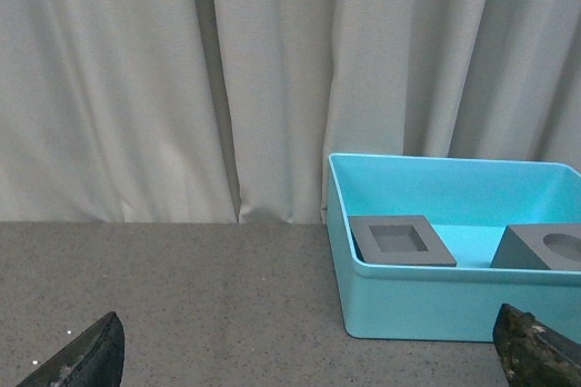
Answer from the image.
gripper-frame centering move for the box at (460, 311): Right: 18.0 centimetres, then down: 20.2 centimetres
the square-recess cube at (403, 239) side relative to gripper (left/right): Right
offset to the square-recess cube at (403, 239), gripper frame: Right: 14.3 centimetres, then down: 17.0 centimetres, then forward: 33.5 centimetres
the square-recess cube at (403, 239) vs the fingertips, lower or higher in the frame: Higher
